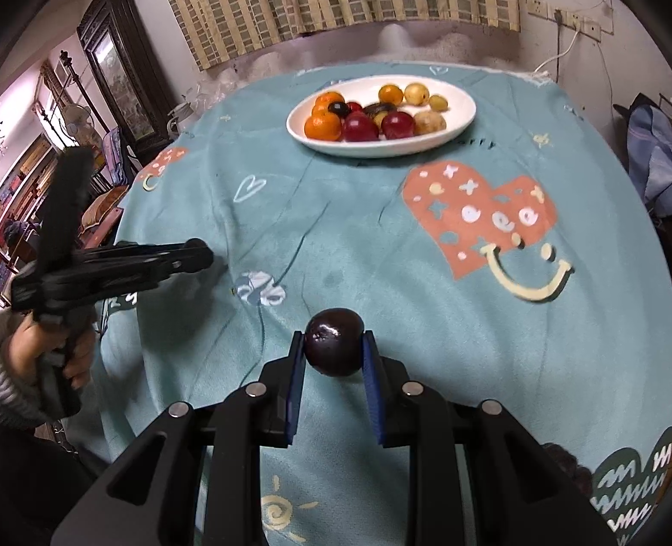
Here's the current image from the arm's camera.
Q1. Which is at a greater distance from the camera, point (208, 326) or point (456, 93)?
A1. point (456, 93)

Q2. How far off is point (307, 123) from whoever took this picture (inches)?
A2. 11.1

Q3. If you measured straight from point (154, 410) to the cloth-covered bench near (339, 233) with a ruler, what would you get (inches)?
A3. 9.0

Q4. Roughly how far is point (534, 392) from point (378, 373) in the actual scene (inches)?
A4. 4.7

